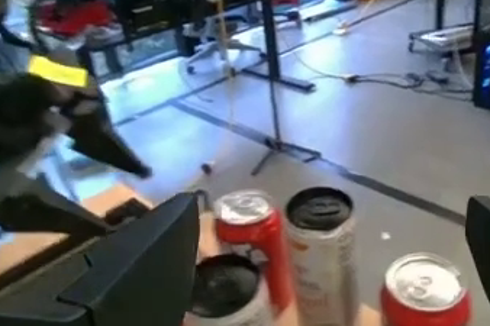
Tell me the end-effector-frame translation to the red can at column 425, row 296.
7.5 centimetres to the right, then 16.5 centimetres down, then 16.7 centimetres forward
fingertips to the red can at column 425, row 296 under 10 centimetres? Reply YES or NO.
NO
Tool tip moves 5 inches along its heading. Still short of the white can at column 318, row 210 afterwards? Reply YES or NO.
YES
